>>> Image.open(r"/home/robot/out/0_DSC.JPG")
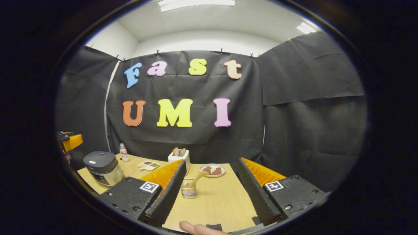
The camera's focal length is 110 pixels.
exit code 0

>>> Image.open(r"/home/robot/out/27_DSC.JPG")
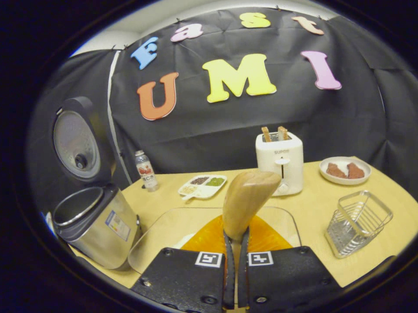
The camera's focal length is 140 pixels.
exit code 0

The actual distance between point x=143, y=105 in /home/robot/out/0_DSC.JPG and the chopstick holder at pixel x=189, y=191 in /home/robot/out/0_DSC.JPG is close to 100.8 centimeters.
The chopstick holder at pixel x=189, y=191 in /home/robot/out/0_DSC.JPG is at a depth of 39.6 centimeters.
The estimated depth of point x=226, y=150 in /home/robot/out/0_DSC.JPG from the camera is 100.1 centimeters.
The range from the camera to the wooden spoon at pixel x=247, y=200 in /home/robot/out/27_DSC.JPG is 8.4 centimeters.
